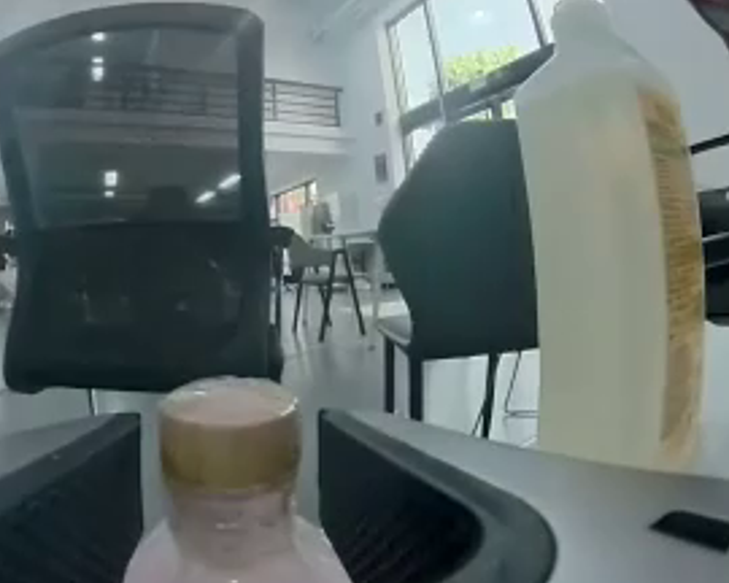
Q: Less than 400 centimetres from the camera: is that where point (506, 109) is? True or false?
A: false
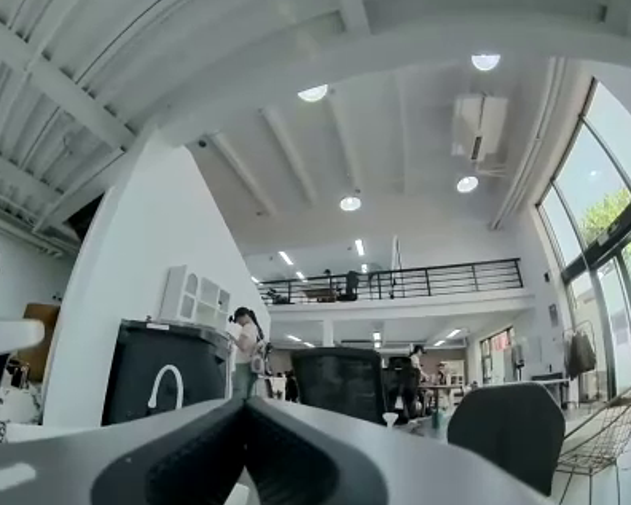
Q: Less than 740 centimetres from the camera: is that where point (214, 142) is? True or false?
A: true
